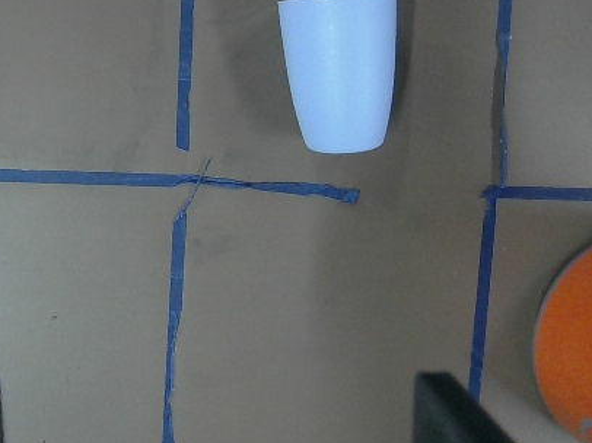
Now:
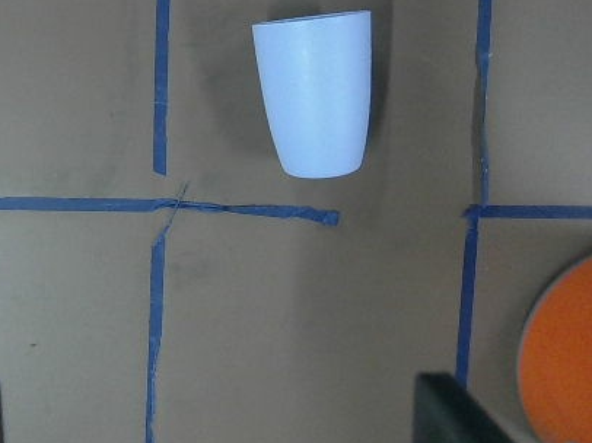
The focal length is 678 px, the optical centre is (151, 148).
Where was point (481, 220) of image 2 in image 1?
[499, 201]
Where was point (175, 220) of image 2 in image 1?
[197, 196]
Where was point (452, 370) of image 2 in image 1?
[468, 351]
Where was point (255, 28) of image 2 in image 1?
[282, 4]
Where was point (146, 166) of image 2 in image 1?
[169, 142]
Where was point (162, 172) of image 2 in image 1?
[185, 148]
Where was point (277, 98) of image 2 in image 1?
[302, 73]
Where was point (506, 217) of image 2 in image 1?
[524, 198]
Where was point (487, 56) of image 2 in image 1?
[508, 38]
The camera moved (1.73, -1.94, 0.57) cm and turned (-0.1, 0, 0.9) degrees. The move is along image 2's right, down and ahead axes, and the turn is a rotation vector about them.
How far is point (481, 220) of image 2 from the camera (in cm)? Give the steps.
Same point in image 1: (499, 201)
Lens distortion: small
Without the rotation = (499, 201) rotated by (0.1, 0, -0.9) degrees = (500, 194)
Disparity in y = 194 - 220 = -26 px
Pixels from centre = 194 - 148 = 46 px
Depth = (focal length × move down - pixels from centre × move ahead) / disparity = (678 × (-1.94) - 46 × 0.57) / (-26) = (-1315.32 - 26.22) / (-26) = -1341.54 / (-26) = 51.6 cm
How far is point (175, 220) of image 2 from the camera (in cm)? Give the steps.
Same point in image 1: (197, 196)
Lens distortion: small
Without the rotation = (197, 196) rotated by (0.1, 0, -0.9) degrees = (198, 194)
Disparity in y = 194 - 220 = -26 px
Pixels from centre = 194 - 148 = 46 px
Depth = (focal length × move down - pixels from centre × move ahead) / disparity = (678 × (-1.94) - 46 × 0.57) / (-26) = (-1315.32 - 26.22) / (-26) = -1341.54 / (-26) = 51.6 cm
